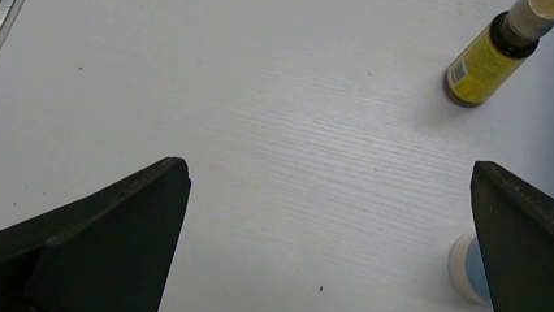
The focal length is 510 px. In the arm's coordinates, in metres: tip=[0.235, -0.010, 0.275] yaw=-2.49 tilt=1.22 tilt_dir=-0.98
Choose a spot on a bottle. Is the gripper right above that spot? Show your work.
Bottle: at (506, 43)
Spot straight below the gripper: (289, 244)
Error right in the image ~ 0.139 m
Error up in the image ~ 0.126 m
Image right, in the arm's axes = (cos(yaw), sin(yaw)) = (cos(-2.49), sin(-2.49)) = (-0.795, -0.606)
Image up, in the arm's axes = (-sin(yaw), cos(yaw)) = (0.606, -0.795)
Move = error right * image right + error up * image up = 0.139 * (-0.795, -0.606) + 0.126 * (0.606, -0.795) = (-0.034, -0.184) m
New position = tip + move = (0.235, -0.010) + (-0.034, -0.184) = (0.201, -0.194) m
Distance to move = sqrt((-0.034)**2 + (-0.184)**2) = 0.187 m
Lined up (within 0.02 m)? 0.187 >= 0.02, so no
